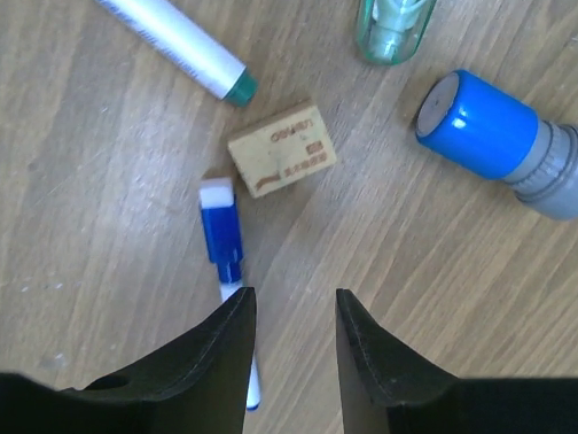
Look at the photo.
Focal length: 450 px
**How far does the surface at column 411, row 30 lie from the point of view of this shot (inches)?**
5.6

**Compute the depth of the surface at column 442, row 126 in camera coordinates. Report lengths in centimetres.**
14.1

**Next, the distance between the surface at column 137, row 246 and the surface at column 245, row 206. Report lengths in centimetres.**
4.6

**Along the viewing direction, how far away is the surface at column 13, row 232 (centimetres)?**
17.1

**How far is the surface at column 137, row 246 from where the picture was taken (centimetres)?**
17.7

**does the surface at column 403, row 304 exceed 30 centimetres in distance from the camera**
no

